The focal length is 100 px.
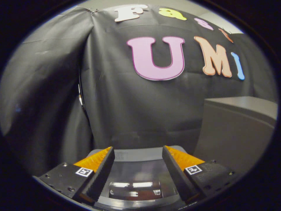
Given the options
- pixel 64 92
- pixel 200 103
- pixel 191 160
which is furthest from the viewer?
pixel 200 103

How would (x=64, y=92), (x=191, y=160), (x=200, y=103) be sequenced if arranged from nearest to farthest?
(x=191, y=160), (x=64, y=92), (x=200, y=103)

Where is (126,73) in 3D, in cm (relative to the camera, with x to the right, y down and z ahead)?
(-6.0, -15.8, 38.7)

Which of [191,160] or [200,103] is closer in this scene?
[191,160]

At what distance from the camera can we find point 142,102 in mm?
408

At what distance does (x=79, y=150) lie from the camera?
1.108ft

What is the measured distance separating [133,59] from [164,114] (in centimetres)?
30.8

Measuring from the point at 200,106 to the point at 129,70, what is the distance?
1.259ft

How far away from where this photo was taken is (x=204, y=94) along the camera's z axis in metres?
0.398

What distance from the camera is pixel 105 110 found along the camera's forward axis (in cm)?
40.8

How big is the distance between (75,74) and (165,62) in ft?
1.352

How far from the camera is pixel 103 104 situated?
15.85 inches

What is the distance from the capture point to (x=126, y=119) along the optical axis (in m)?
0.419

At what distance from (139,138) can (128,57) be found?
43.4 centimetres

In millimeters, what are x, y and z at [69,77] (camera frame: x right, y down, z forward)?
(-312, -145, 319)

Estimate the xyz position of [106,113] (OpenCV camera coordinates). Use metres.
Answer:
(-0.152, 0.040, 0.411)

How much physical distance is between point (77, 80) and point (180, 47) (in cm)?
51.6

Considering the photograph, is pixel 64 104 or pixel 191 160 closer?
pixel 191 160

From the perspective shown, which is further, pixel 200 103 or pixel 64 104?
pixel 200 103

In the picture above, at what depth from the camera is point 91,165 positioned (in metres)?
0.074

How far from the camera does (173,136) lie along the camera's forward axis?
43.2 centimetres

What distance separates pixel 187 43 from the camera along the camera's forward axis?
1.119 ft

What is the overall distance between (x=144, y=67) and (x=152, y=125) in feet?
0.965
